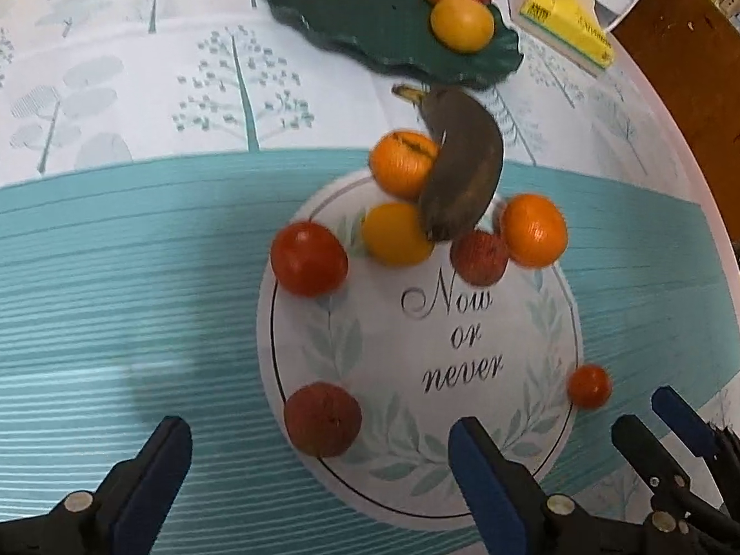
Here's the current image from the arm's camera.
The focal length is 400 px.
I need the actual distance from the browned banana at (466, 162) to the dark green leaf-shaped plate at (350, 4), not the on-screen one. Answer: Roughly 22 centimeters
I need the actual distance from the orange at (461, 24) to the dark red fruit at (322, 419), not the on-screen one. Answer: Roughly 31 centimeters
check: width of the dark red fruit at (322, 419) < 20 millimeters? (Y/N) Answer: N
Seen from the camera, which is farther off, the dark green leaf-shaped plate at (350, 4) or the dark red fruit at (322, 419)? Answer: The dark green leaf-shaped plate
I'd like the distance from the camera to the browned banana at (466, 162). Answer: Roughly 16 centimeters
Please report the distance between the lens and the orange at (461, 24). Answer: Roughly 24 centimeters
